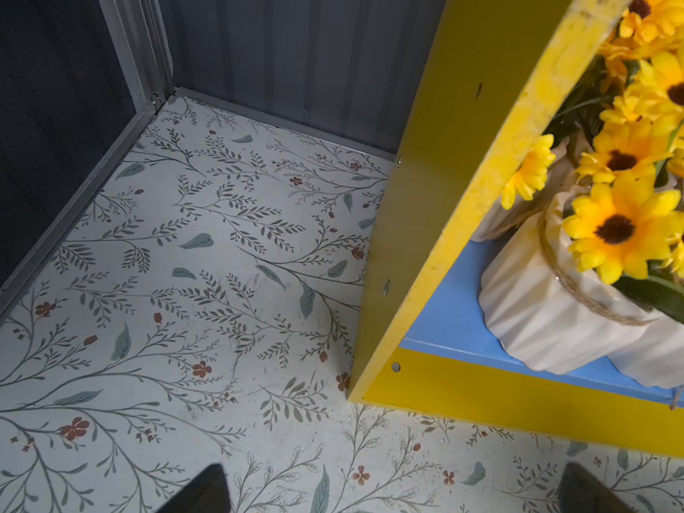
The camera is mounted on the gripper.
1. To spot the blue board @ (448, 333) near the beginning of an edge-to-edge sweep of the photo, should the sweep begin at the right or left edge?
right
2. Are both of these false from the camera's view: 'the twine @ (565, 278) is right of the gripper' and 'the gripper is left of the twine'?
no
